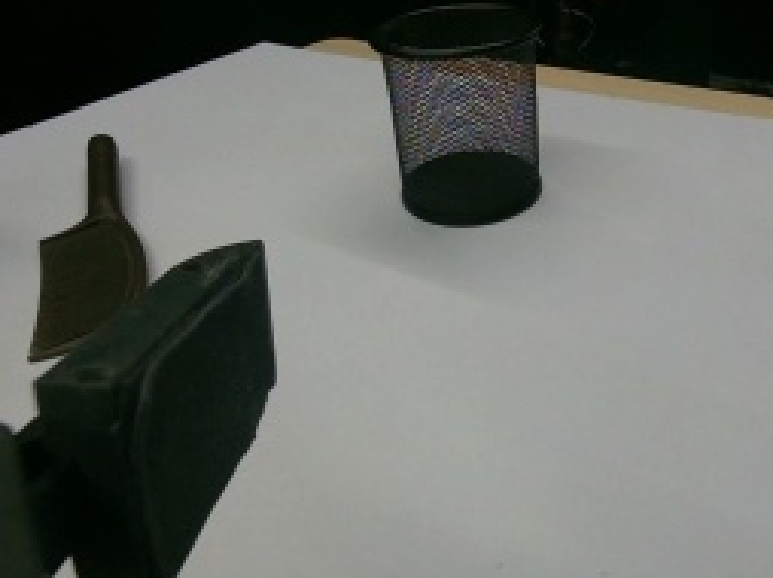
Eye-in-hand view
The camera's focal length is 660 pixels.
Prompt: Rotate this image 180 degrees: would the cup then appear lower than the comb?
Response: Yes

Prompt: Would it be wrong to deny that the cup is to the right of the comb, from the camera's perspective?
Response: Yes

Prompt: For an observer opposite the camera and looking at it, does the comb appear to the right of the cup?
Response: Yes

